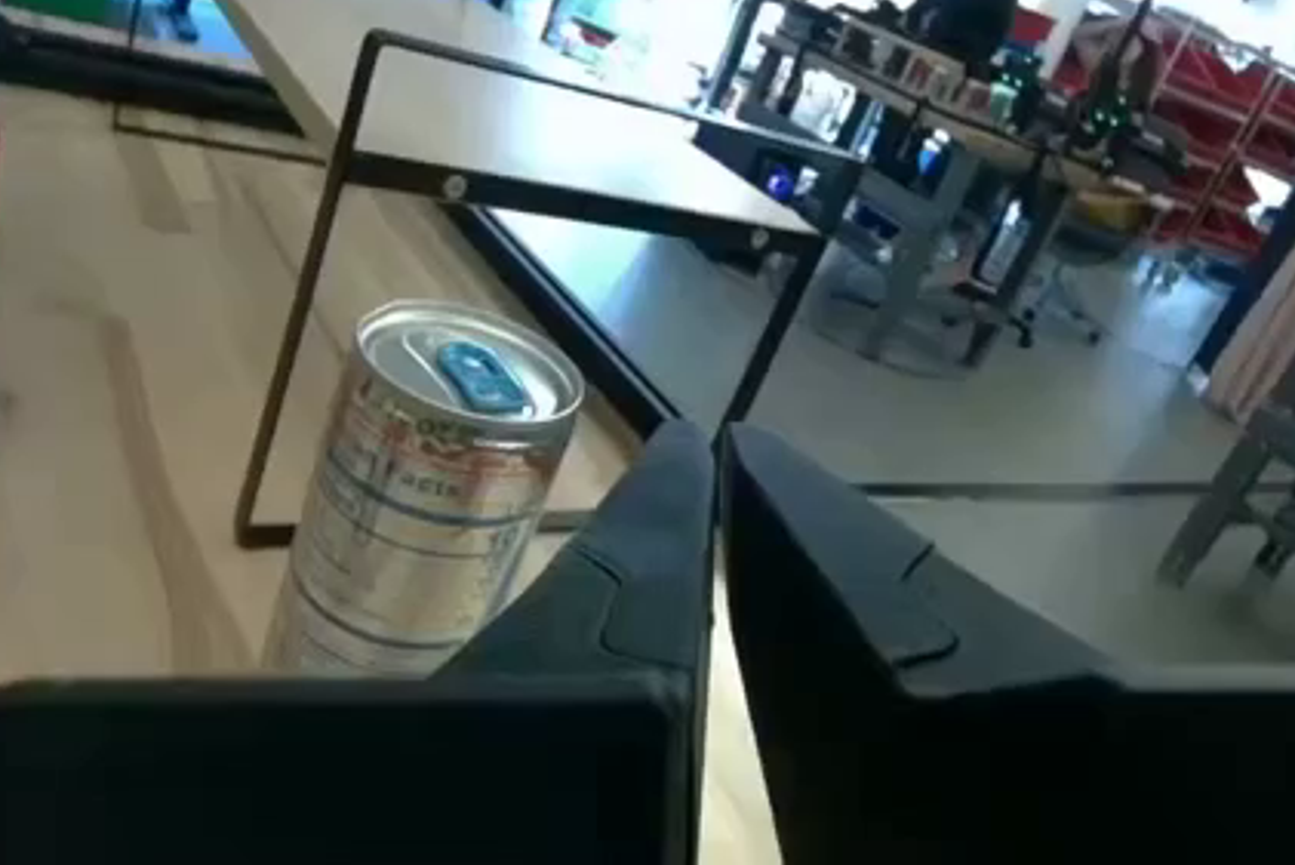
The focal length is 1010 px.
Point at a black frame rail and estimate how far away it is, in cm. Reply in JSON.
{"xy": [376, 170], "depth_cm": 29.3}
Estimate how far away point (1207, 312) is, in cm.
466.9
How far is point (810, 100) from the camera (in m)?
3.831
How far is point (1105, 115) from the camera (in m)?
3.447
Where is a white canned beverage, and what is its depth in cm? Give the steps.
Position in the image: (456, 389)
Edges: (317, 470), (529, 535)
Span in the image = sqrt((529 - 317)^2 + (535 - 470)^2) = 222 px
Real span: about 4.7 cm
Depth = focal length * real span / span in the image = 1010 * 4.7 / 222 = 21.4 cm
